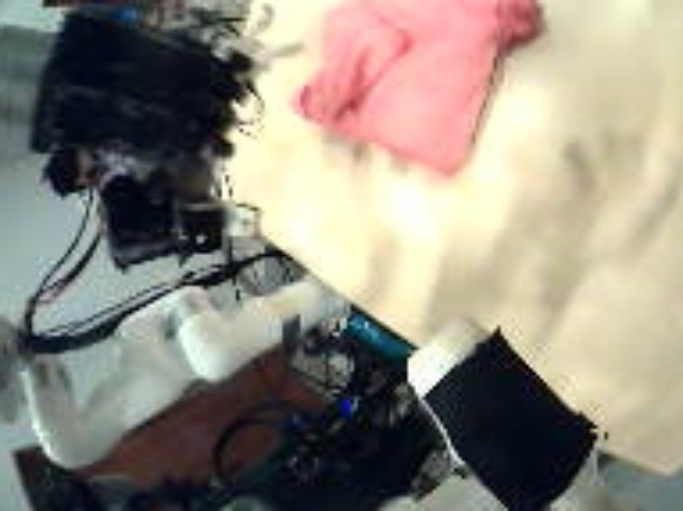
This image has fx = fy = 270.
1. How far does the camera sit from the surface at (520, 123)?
Somewhere near 24.8 cm.
